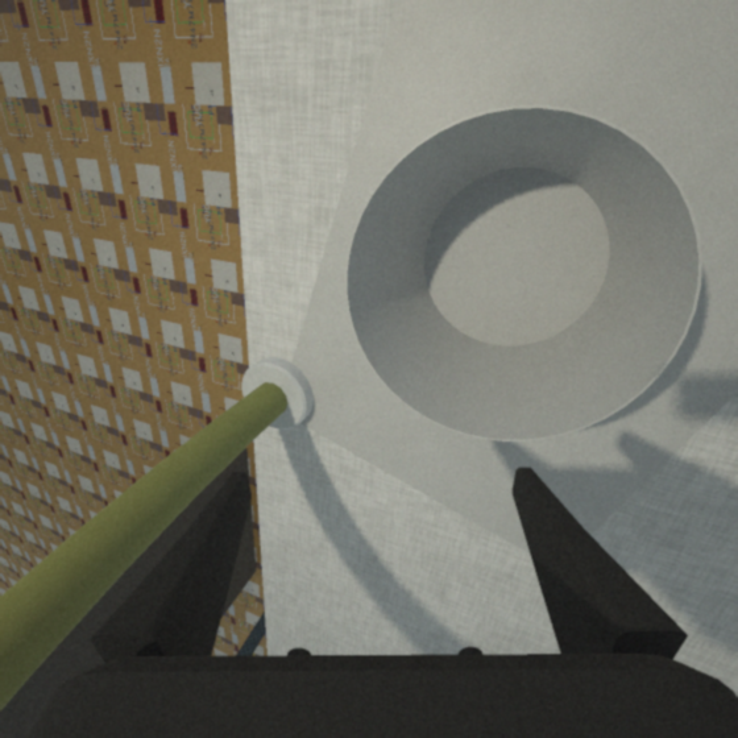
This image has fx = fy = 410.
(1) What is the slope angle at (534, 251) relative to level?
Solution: About 0 degrees.
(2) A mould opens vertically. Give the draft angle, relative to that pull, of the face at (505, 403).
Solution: About 10 degrees.
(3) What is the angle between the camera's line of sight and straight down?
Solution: About 32 degrees.
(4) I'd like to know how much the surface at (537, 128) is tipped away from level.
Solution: About 80 degrees.
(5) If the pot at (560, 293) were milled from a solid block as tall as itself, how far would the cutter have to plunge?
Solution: About 123 millimetres.
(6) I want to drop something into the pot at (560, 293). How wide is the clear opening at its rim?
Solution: About 196 millimetres.
